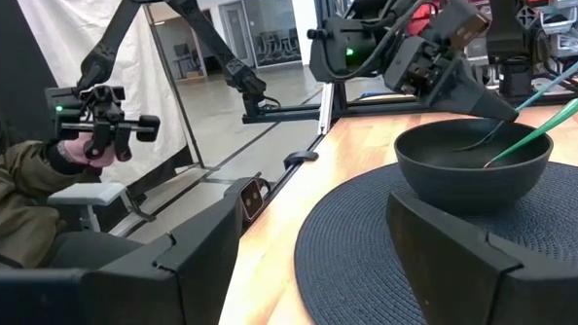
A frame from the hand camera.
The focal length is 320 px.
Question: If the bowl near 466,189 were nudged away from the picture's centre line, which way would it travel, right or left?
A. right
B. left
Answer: A

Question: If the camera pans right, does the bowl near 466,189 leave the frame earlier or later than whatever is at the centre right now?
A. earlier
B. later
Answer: B

